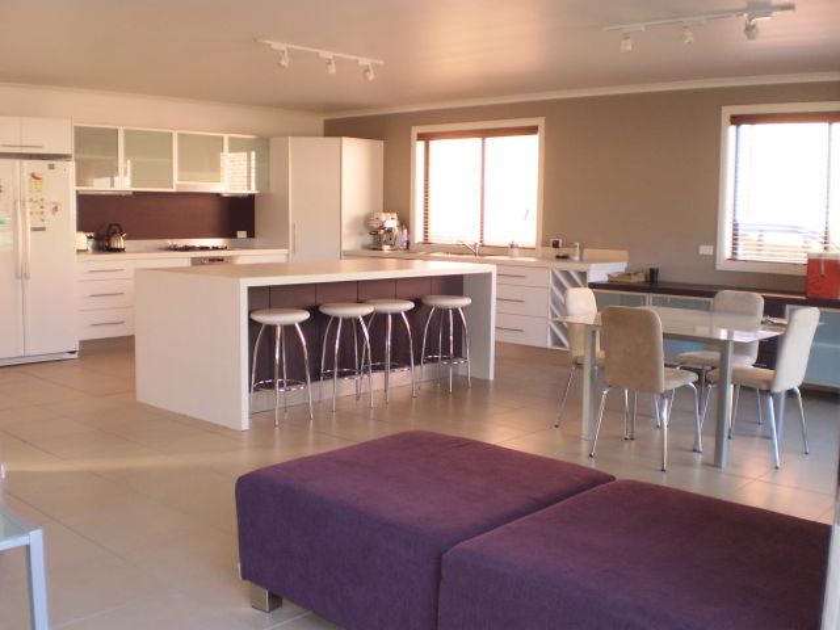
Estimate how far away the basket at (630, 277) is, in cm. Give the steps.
Opposite edges: (608, 278), (647, 277)
True size ≈ 34.0 cm
Size in pixels = sqrt((647 - 608)^2 + (278 - 277)^2) = 39 px
Focal length ≈ 870 px
Depth = focal length * true size / size in pixels = 870 * 34.0 / 39 = 758.5 cm
